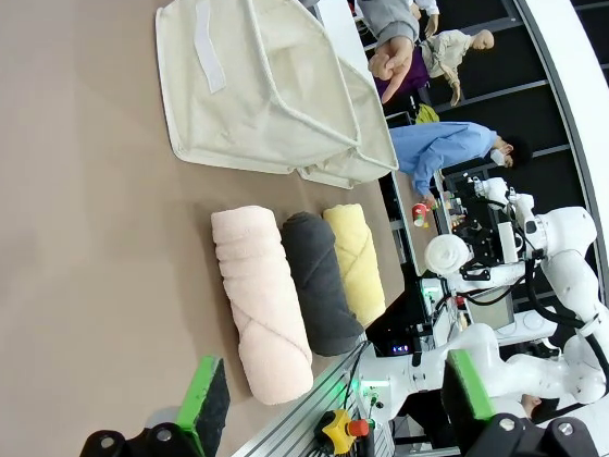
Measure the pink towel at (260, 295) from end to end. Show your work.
Real span ≈ 21.0 cm
Edge pixels: (239, 209), (287, 400)
Span in the image = √((287 - 239)² + (400 - 209)²) = 197 px
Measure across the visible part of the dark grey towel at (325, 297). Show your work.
Real span ≈ 20.6 cm
Edge pixels: (302, 212), (340, 353)
Span in the image = √((340 - 302)² + (353 - 212)²) = 146 px
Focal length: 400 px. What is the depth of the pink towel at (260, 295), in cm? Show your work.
Distance from the camera = focal length · real span / span in the image = 400 · 21.0 / 197 = 42.6 cm
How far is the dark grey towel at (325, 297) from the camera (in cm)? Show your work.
Distance from the camera = focal length · real span / span in the image = 400 · 20.6 / 146 = 56.4 cm
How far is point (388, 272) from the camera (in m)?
1.084
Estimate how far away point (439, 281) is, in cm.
213.7
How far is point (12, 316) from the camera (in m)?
0.205
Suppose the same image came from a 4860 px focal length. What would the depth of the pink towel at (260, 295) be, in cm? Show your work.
Distance from the camera = focal length · real span / span in the image = 4860 · 21.0 / 197 = 518.1 cm
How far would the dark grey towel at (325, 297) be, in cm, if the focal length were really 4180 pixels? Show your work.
Distance from the camera = focal length · real span / span in the image = 4180 · 20.6 / 146 = 589.8 cm
